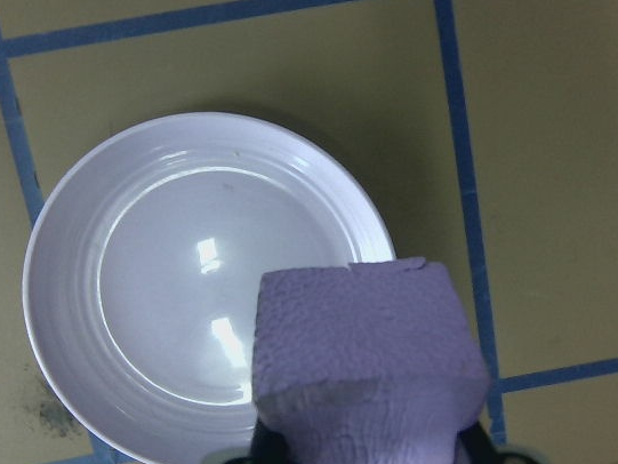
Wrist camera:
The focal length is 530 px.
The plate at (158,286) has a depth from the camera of 0.300m.
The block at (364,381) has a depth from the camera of 0.123m.
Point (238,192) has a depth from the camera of 0.292m.
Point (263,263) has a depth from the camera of 0.300m.
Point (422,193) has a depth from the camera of 0.298m.
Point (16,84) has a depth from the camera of 0.282m.
